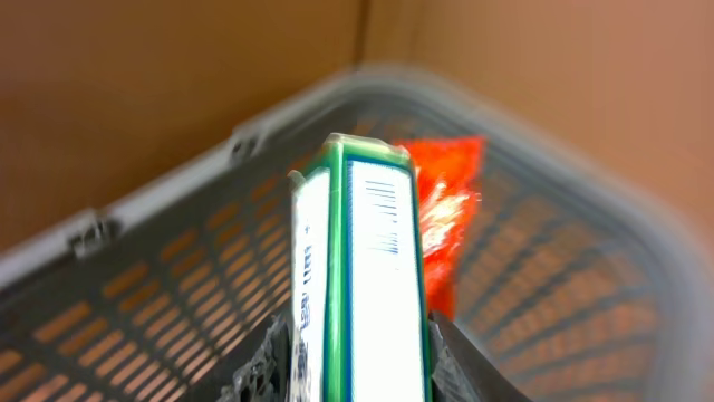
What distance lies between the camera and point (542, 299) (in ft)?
1.081

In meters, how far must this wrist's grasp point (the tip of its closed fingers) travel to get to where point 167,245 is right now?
0.190

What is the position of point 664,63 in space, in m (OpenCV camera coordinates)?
(0.310, -0.141, 0.363)

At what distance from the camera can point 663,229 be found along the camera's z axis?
0.777 ft

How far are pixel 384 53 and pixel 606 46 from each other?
260mm

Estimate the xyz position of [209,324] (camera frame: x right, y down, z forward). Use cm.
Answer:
(-13.3, 10.9, 32.3)

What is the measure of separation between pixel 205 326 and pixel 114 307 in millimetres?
102

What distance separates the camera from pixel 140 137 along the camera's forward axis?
30.5 centimetres

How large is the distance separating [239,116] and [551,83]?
1.222ft

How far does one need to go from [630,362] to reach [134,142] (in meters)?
0.398

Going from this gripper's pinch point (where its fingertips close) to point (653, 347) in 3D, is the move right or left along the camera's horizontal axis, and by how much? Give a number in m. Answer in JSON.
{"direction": "right", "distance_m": 0.176}

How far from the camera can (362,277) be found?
3.22 inches

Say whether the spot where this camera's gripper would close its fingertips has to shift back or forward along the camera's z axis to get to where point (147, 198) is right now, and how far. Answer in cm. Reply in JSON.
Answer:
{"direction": "forward", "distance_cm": 13.3}

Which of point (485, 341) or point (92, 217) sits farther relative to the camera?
point (485, 341)

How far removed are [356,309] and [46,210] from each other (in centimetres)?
31.3

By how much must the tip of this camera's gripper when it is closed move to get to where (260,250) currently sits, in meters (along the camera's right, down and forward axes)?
(-0.086, 0.010, 0.230)

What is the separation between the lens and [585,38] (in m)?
0.393

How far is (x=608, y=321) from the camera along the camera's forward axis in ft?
0.878

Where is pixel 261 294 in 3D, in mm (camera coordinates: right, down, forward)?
(-98, 94, 369)

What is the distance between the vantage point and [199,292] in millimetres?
288

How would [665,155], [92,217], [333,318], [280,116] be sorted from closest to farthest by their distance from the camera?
[333,318]
[92,217]
[280,116]
[665,155]

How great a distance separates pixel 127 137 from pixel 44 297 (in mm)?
150

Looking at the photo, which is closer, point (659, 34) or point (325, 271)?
point (325, 271)

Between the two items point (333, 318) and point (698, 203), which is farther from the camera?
point (698, 203)

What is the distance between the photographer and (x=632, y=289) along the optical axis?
0.827 feet

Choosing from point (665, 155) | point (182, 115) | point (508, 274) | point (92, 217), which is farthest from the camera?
point (665, 155)

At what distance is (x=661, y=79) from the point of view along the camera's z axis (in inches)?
14.64
